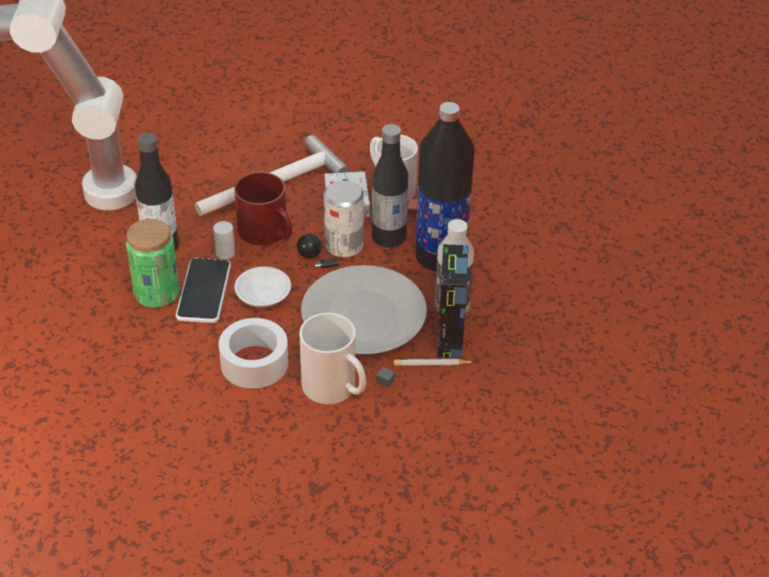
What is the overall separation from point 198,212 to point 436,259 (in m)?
0.436

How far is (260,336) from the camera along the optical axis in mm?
2218

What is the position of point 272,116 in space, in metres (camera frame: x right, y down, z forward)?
(-0.214, -0.328, 2.667)

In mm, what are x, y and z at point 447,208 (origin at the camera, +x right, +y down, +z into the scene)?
(103, -129, 2264)

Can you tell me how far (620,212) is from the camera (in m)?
2.480

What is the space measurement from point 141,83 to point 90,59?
13.7 centimetres

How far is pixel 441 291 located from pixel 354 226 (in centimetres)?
27.9

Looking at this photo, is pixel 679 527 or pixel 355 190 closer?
pixel 679 527

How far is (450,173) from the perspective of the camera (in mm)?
2212

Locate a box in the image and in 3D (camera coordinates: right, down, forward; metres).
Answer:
(453, 300), at (0.105, 0.019, 2.132)

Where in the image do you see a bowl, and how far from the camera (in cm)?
(263, 286), 232.6 cm

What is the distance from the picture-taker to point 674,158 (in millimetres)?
2591

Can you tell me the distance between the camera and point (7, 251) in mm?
2385

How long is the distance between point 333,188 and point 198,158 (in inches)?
14.30

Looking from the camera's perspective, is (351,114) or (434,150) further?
(351,114)

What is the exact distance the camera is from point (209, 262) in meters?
2.360

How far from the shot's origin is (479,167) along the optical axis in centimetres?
256.5

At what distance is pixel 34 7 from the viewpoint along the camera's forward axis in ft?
7.235

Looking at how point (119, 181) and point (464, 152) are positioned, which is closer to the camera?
point (464, 152)
